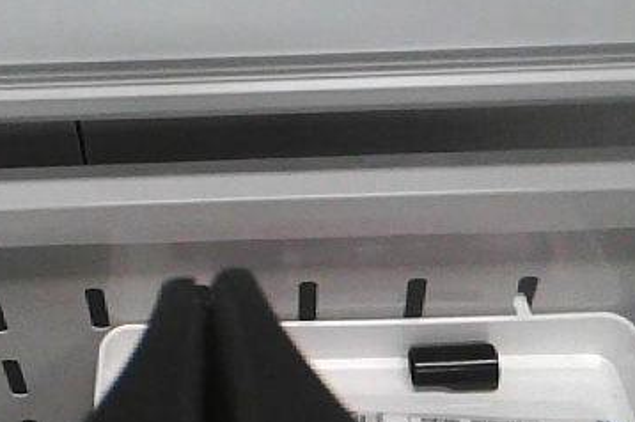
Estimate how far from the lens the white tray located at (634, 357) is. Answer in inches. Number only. 12.4
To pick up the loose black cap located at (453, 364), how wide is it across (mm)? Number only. 18
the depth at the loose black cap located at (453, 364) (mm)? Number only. 328
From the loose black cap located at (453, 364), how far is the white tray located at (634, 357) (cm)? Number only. 6.3
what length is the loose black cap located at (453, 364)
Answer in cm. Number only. 3.3
